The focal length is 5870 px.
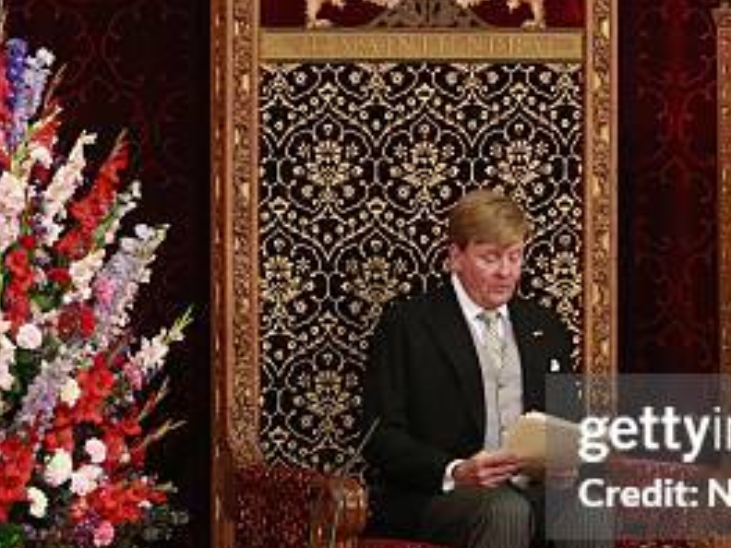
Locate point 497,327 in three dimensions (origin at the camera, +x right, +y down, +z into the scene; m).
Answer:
(0.27, 0.11, 11.82)

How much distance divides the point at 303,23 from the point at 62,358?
123 centimetres

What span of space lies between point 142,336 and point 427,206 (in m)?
0.81

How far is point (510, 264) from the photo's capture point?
38.2 ft

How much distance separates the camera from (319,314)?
12139 millimetres

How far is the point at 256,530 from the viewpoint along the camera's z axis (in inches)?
465

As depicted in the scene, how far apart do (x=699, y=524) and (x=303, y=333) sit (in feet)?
3.28

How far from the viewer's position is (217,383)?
1214 cm

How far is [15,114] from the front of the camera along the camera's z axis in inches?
452

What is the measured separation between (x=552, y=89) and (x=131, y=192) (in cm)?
114

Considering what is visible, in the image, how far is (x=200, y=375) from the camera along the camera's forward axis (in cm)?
1266

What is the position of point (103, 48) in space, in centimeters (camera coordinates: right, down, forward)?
(-56, -48, 1254)

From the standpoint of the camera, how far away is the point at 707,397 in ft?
41.2

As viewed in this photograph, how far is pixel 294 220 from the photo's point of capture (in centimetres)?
1210

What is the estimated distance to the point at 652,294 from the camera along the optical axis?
42.7 feet

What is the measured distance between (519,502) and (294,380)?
41.4 inches

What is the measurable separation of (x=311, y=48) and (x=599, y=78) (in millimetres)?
654

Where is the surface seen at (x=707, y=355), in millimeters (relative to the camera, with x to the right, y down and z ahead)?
(756, 181, 12965)
